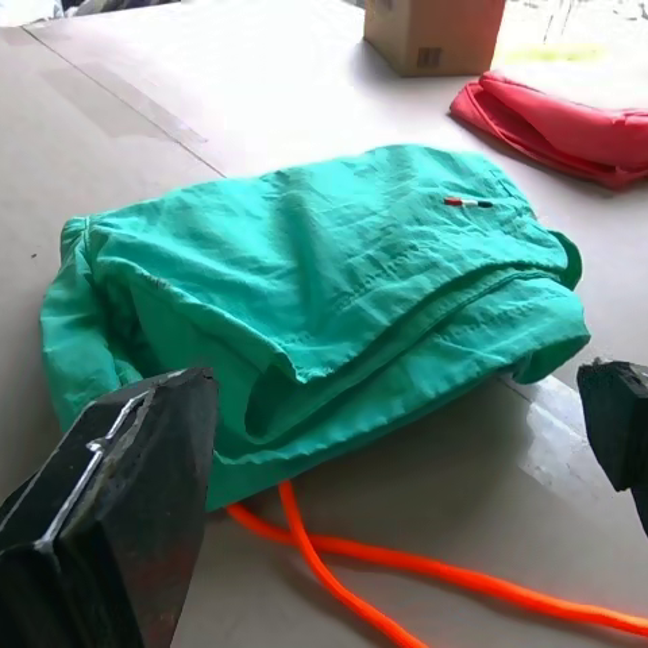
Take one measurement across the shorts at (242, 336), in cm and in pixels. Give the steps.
Real size ≈ 24.9 cm
Edge pixels: (50, 390), (574, 245)
Size in the image = √((574 - 50)² + (390 - 245)²) = 544 px
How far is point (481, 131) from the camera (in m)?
0.459
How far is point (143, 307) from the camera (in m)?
0.219
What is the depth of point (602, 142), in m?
0.400
